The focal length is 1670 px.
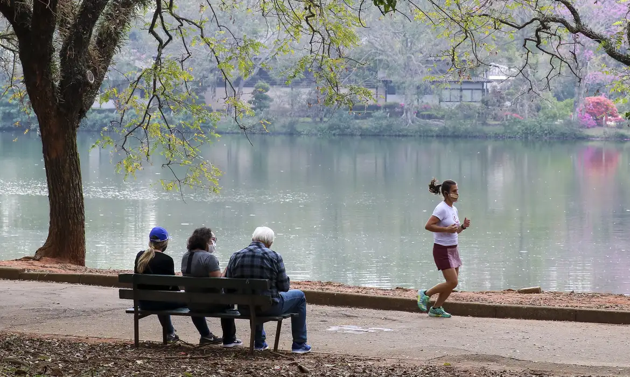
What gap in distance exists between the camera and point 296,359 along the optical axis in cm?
1266

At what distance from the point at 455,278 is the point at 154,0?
38.4 feet

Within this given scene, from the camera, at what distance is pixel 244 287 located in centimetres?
1239

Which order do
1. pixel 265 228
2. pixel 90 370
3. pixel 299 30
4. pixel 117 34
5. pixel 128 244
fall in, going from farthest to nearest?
pixel 128 244, pixel 117 34, pixel 299 30, pixel 265 228, pixel 90 370

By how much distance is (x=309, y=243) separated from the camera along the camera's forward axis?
4294 cm

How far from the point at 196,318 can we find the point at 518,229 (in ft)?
120

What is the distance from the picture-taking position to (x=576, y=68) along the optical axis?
81.4ft

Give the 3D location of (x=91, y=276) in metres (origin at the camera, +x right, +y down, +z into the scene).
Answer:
(-2.88, 1.13, 21.55)

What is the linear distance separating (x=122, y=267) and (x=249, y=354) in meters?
22.8

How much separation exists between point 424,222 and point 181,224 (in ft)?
26.1

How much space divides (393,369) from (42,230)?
34450mm

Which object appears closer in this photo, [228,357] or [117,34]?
[228,357]

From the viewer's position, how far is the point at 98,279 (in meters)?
21.5

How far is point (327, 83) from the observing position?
2387 centimetres

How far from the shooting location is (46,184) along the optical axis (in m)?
68.9

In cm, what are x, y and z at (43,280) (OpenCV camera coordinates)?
(-353, 119, 2172)

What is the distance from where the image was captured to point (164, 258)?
43.4 ft

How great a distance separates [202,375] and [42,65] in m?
14.2

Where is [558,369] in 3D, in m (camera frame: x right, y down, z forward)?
(1.82, 1.35, 12.52)

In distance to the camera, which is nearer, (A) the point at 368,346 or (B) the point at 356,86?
(A) the point at 368,346

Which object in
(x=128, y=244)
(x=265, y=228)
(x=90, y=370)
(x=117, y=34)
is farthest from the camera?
(x=128, y=244)

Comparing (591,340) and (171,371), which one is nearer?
(171,371)

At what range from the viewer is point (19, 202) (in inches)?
2259
